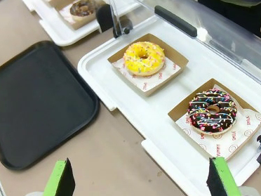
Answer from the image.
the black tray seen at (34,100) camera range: 60.0 centimetres
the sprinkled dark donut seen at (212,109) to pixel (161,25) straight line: 29.9 centimetres
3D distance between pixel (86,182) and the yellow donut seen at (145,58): 29.6 centimetres
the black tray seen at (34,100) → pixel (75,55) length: 15.9 centimetres
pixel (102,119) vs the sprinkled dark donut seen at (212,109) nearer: the sprinkled dark donut seen at (212,109)
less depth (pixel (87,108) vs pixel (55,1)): pixel (87,108)
